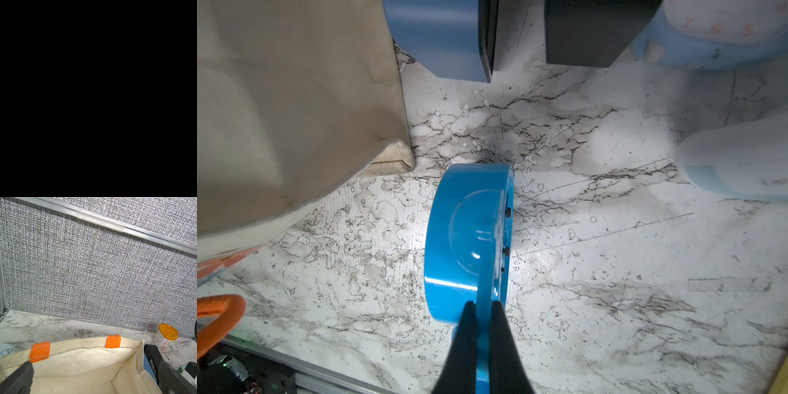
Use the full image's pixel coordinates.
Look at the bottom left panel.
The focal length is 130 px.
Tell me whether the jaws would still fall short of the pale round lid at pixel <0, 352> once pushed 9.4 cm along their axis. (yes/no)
yes
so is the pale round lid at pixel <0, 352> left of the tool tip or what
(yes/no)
yes
